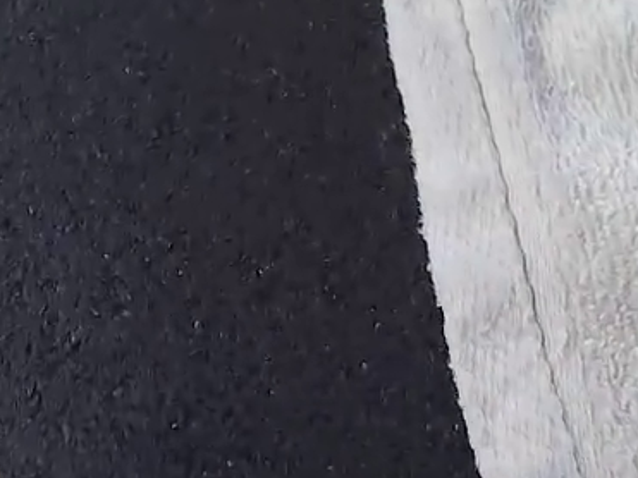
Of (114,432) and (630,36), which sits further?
(630,36)

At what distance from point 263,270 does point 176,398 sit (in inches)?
0.92

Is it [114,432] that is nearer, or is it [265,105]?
[114,432]

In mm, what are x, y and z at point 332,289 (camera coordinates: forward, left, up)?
(143, -2, -8)

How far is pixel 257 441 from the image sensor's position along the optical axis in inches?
5.23

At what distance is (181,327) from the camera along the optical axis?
0.457 feet

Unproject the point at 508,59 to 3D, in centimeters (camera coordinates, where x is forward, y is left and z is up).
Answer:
(15.5, -3.2, 3.1)

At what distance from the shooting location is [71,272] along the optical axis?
14.3 centimetres

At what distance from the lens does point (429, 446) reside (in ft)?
0.437

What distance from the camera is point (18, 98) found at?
15.5 cm

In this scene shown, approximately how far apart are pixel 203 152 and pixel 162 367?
36mm

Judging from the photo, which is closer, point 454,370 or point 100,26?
point 454,370

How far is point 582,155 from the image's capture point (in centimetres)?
14.8

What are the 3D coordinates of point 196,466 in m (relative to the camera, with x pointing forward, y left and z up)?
(0.131, 0.018, -0.032)

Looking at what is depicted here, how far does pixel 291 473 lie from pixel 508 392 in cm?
3.3

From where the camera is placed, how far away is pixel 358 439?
13.3 cm

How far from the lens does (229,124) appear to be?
0.152 m

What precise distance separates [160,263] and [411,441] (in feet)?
0.151

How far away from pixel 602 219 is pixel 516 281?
0.71 inches

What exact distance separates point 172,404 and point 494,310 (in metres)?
0.049

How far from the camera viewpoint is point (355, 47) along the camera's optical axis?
15.9 cm
